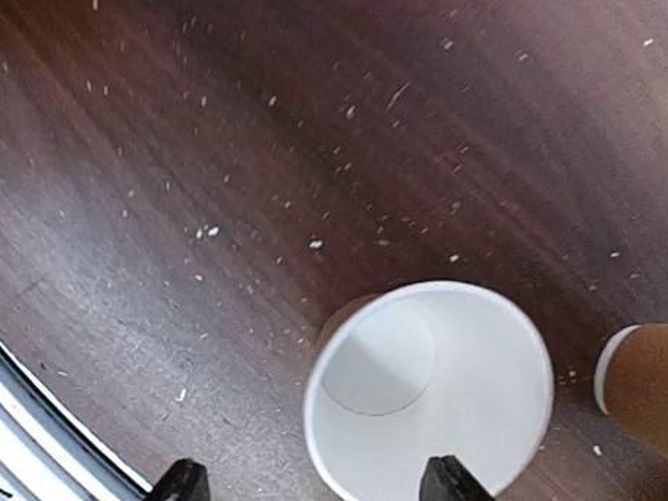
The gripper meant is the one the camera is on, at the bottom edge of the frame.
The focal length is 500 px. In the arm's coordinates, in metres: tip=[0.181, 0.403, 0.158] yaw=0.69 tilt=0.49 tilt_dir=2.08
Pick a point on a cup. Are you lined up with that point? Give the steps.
Cup: at (400, 407)
Where the gripper would land: (285, 350)
Error right in the picture ≈ 0.059 m
Error up in the picture ≈ -0.033 m
Picture right, in the arm's axes = (cos(yaw), sin(yaw)) = (cos(0.69), sin(0.69)) = (0.771, 0.637)
Picture up, in the arm's axes = (-sin(yaw), cos(yaw)) = (-0.637, 0.771)
Move = error right * picture right + error up * picture up = 0.059 * (0.771, 0.637) + (-0.033) * (-0.637, 0.771) = (0.067, 0.012) m
New position = tip + move = (0.181, 0.403) + (0.067, 0.012) = (0.248, 0.415) m
Length of the move = sqrt(0.067^2 + 0.012^2) = 0.068 m
Lined up (within 0.02 m)? 0.068 >= 0.02, so no
